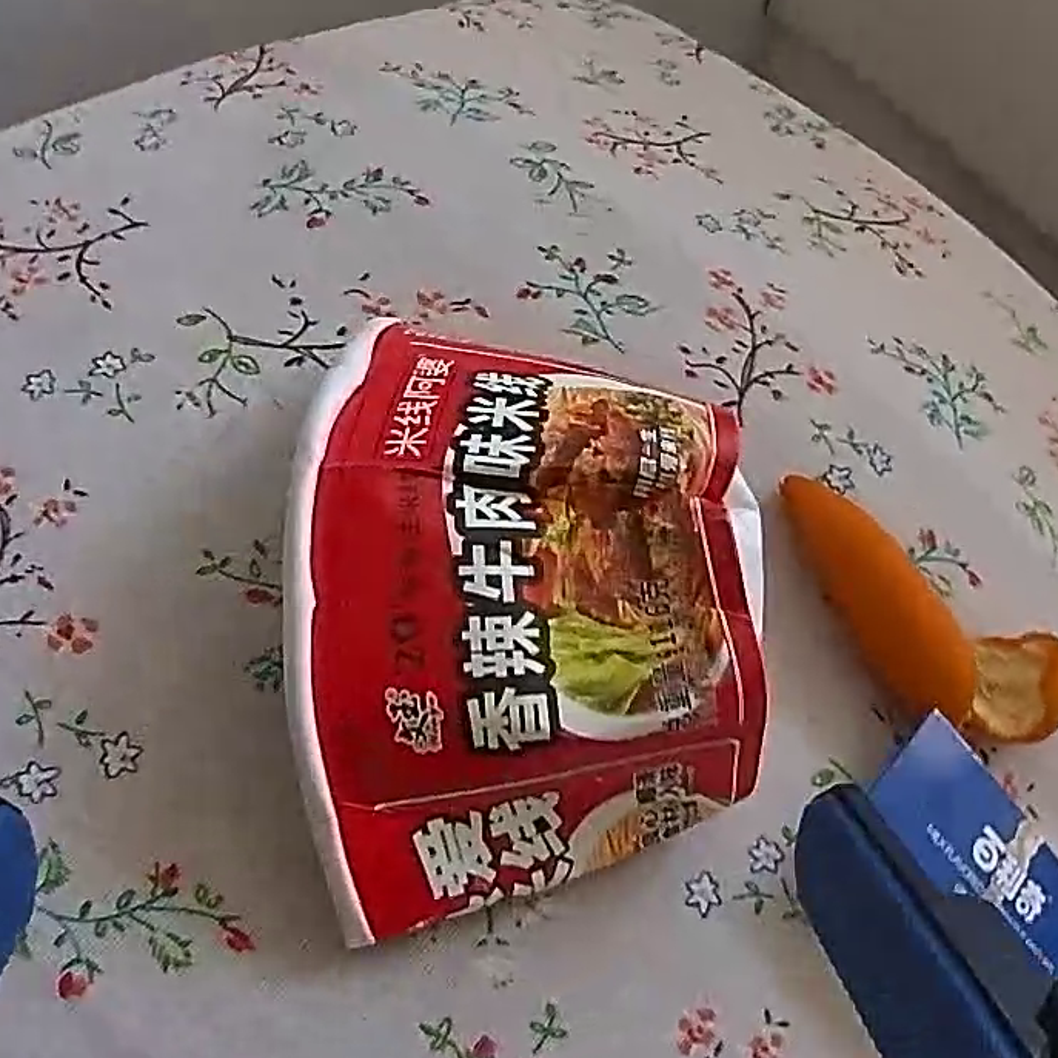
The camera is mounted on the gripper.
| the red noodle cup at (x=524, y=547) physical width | 8.5 centimeters |
